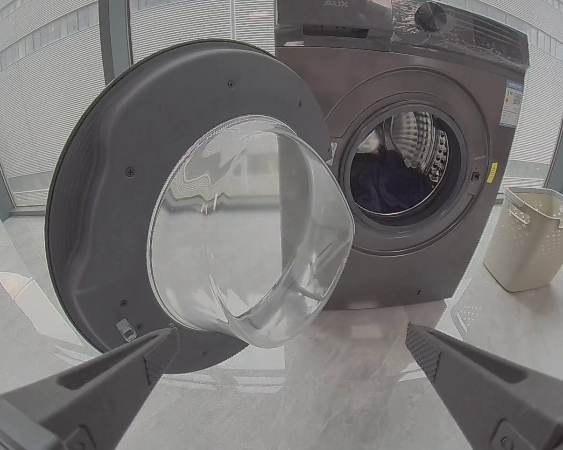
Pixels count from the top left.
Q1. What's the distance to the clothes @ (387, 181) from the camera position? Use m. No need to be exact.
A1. 0.68

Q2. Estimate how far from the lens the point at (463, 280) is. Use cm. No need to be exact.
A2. 80

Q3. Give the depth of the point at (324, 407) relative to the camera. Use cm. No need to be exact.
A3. 50

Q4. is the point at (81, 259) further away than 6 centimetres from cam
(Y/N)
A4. Y.

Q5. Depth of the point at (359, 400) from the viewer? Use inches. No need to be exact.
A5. 20

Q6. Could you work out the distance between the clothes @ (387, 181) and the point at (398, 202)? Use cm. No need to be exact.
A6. 7

